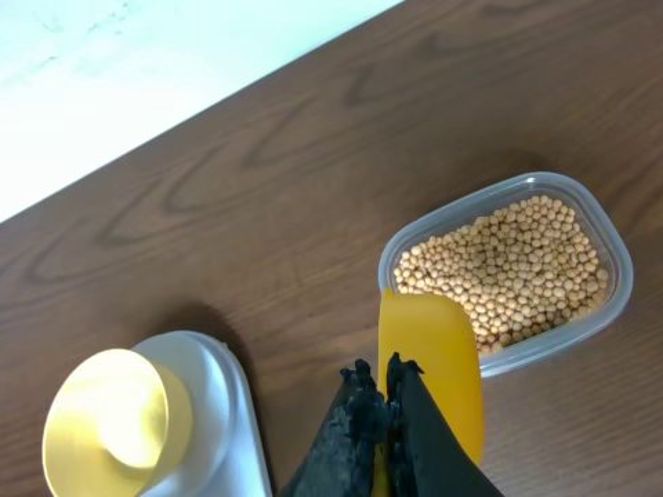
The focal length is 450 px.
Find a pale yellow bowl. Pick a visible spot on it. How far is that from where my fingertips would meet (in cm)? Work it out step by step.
Where the fingertips would meet: pixel (367, 410), depth: about 9.5 cm
Pale yellow bowl: pixel (119, 416), depth: about 37.7 cm
Forward = object depth - fingertip depth = 37.7 - 9.5 = 28.2 cm
Right of the fingertips: about -21.1 cm
Down from the fingertips: about 11.0 cm
Total distance = sqrt(forward^2 + right^2 + down^2) = sqrt(28.2^2 + (-21.1)^2 + 11.0^2) = 36.9 cm
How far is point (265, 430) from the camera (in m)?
0.388
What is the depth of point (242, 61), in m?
0.507
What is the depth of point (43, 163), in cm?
52.8
